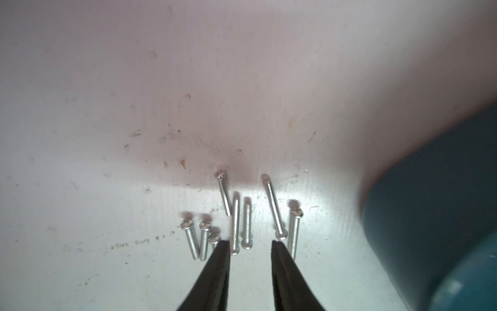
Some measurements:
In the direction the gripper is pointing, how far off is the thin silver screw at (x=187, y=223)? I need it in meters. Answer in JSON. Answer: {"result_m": 0.029}
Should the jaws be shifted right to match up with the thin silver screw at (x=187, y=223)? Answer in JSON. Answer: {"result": false}
